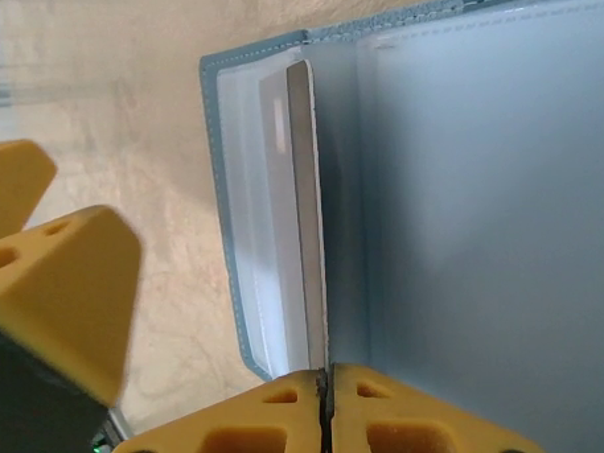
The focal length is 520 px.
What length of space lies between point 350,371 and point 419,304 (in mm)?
28

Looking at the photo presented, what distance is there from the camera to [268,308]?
151mm

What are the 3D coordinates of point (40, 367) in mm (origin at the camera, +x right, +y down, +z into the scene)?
(-48, 26, 98)

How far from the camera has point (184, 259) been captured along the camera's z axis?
0.736 ft

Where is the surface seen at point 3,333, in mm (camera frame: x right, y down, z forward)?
(-52, 18, 93)

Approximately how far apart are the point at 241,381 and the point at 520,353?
132mm

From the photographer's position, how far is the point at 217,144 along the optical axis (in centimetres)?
16.9

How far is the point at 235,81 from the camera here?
146 mm

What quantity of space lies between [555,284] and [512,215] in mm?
13

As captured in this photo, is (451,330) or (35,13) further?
(35,13)

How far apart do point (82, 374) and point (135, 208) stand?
6.83 inches

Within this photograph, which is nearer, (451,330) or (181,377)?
(451,330)

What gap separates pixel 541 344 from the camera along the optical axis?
87 millimetres

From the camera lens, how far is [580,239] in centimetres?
7.7

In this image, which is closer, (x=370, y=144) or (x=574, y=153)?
(x=574, y=153)

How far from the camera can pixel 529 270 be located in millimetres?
86

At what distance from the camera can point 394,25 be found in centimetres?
9.8
